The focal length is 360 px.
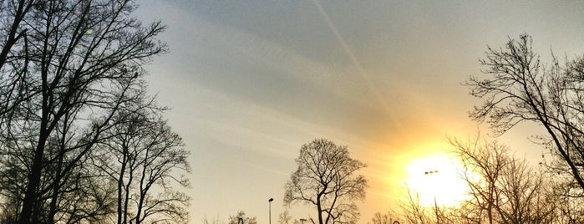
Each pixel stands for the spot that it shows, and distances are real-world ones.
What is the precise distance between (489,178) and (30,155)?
15.4m

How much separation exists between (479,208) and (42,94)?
15.0 metres

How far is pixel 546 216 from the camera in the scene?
11.5 m

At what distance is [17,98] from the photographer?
8289 millimetres

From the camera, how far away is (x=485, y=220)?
13.4 m

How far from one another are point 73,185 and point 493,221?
1466cm

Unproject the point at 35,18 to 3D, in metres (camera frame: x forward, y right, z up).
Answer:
(10.40, -7.41, 2.69)

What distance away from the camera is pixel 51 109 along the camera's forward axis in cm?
1041

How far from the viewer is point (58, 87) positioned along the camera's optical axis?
33.6 feet

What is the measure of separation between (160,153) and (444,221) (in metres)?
21.2

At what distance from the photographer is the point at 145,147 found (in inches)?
1074

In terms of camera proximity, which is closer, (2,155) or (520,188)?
(2,155)

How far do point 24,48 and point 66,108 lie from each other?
2027 mm

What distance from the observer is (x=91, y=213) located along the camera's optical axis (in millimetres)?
10727

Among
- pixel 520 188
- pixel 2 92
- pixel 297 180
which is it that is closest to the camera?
pixel 2 92

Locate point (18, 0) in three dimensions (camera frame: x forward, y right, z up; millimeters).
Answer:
(9383, -7118, 2906)

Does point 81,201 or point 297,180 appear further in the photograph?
point 297,180

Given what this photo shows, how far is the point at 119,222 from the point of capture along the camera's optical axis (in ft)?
76.2

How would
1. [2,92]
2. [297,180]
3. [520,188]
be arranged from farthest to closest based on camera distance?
1. [297,180]
2. [520,188]
3. [2,92]

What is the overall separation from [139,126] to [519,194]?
1319cm

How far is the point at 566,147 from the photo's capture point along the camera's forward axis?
13.5 meters

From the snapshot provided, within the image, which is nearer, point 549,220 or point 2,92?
point 2,92

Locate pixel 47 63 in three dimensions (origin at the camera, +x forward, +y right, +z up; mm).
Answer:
(10375, -7052, 1384)
